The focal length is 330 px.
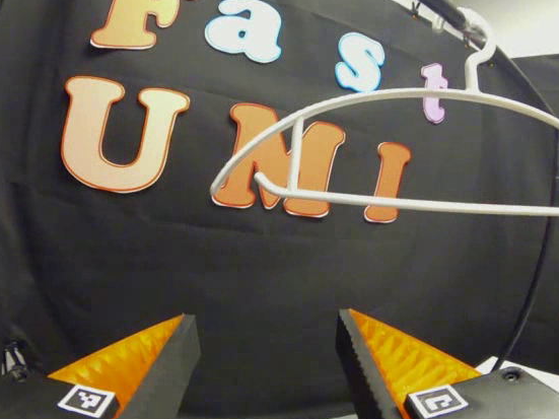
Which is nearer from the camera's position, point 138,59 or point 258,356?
point 138,59

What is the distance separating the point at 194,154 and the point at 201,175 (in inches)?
2.11

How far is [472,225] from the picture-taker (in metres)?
0.95

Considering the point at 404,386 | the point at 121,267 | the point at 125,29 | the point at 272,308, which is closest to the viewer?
the point at 404,386

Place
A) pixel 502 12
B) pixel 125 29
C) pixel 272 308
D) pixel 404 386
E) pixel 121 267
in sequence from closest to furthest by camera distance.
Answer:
pixel 404 386
pixel 125 29
pixel 121 267
pixel 272 308
pixel 502 12

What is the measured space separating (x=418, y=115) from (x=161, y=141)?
2.362ft

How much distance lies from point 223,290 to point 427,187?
0.69m

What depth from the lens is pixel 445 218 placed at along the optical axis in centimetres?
94.0

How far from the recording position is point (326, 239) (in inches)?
33.21

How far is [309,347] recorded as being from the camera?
3.081ft

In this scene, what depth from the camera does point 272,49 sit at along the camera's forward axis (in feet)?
2.22

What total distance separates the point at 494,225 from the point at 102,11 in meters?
1.36

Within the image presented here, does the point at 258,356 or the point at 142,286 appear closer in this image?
the point at 142,286

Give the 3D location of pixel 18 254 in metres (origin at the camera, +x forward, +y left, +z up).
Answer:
(0.621, 0.650, -0.154)

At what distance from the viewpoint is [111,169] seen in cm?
63.1

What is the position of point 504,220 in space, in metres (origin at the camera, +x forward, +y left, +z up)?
(0.960, -0.801, -0.072)

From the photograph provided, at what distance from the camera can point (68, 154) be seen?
593 millimetres

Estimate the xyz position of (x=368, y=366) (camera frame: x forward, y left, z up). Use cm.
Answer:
(10.4, -3.3, -6.7)

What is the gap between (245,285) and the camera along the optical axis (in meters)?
0.81

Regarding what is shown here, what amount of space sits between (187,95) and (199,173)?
0.648 ft

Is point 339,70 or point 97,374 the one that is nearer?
point 97,374

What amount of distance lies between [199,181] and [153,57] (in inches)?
13.10

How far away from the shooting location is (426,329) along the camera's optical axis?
102.9 centimetres
